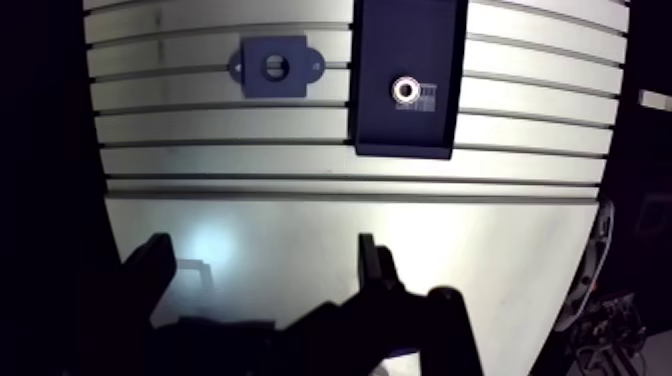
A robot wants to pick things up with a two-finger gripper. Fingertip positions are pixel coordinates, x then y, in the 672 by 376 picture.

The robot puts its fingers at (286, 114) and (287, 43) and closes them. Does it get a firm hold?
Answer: No

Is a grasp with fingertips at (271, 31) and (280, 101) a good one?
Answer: Yes

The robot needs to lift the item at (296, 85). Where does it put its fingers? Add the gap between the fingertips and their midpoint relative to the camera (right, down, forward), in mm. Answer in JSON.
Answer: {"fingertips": [[275, 30], [277, 101]], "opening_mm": 90, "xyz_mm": [-68, -162, 449]}

